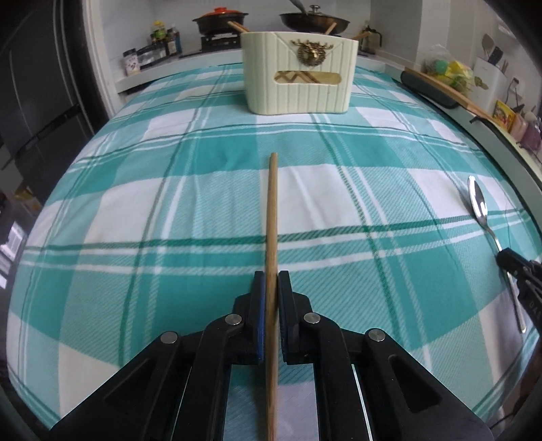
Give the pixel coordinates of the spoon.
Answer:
(478, 205)

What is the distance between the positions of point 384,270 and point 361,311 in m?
0.034

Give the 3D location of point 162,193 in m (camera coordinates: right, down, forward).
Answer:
(-0.099, -0.029, 0.174)

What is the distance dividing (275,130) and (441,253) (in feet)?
0.721

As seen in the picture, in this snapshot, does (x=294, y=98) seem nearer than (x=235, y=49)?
Yes

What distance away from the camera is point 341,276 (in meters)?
0.124

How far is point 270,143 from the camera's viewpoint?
217 mm

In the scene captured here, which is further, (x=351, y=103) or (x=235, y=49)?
(x=235, y=49)

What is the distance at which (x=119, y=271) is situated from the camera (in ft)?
0.415

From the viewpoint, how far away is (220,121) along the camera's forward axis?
25.6cm

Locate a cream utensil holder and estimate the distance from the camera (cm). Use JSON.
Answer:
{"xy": [300, 73], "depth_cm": 22.0}

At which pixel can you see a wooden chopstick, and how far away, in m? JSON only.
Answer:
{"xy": [271, 217], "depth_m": 0.149}

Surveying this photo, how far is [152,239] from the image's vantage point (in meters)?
0.144

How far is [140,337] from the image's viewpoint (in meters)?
0.099

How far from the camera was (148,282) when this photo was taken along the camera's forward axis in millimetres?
123

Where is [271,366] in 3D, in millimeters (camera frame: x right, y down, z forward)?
(1, 74, 91)

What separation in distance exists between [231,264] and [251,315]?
0.058m

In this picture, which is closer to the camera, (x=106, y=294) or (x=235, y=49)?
(x=106, y=294)

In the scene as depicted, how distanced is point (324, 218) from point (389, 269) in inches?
2.42

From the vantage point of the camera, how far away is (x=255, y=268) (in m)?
0.131

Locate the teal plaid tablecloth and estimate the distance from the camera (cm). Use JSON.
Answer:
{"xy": [169, 210], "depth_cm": 16.1}
